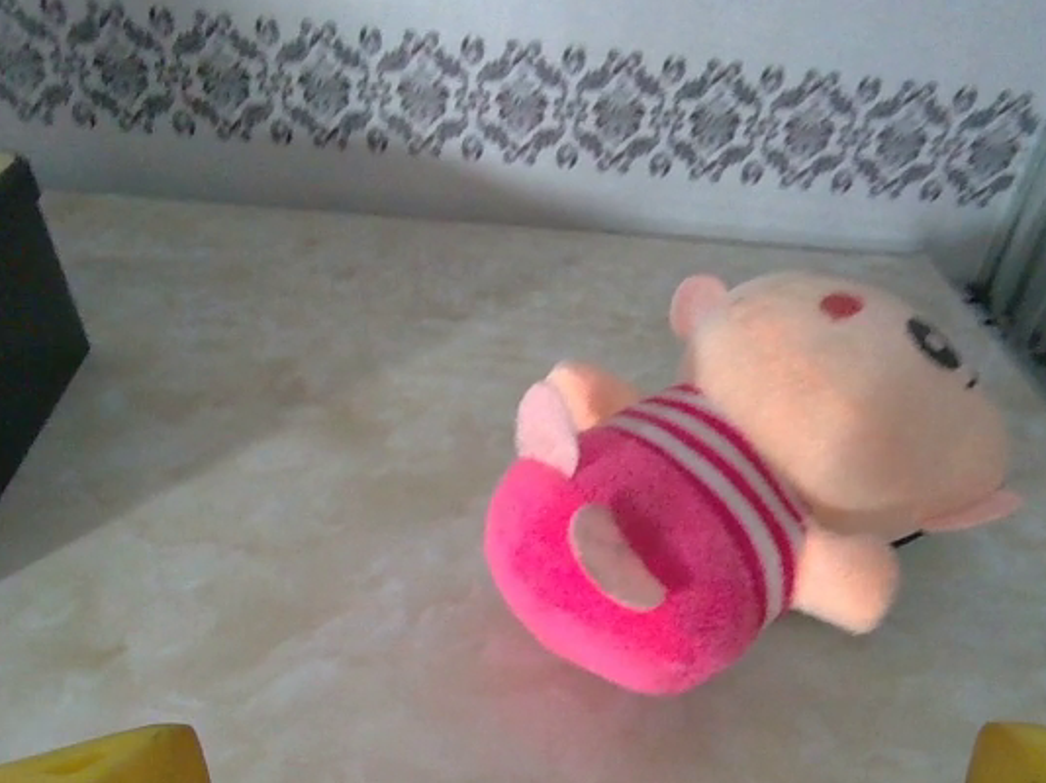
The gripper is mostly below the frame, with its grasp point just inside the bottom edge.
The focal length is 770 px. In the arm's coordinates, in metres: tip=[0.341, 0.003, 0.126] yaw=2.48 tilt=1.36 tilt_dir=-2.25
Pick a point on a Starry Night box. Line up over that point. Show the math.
Starry Night box: at (22, 333)
Spot straight below the gripper: below the picture
Error right in the picture ≈ -0.212 m
Error up in the picture ≈ 0.214 m
Picture right, in the arm's axes = (cos(yaw), sin(yaw)) = (cos(2.48), sin(2.48)) = (-0.789, 0.614)
Picture up, in the arm's axes = (-sin(yaw), cos(yaw)) = (-0.614, -0.789)
Move = error right · picture right + error up · picture up = -0.212 · (-0.789, 0.614) + 0.214 · (-0.614, -0.789) = (0.036, -0.299) m
New position = tip + move = (0.341, 0.003) + (0.036, -0.299) = (0.377, -0.296) m
Distance to move = √(0.036² + (-0.299)²) = 0.301 m
Lined up to begin with (within 0.02 m)? 0.301 ≥ 0.02, so no
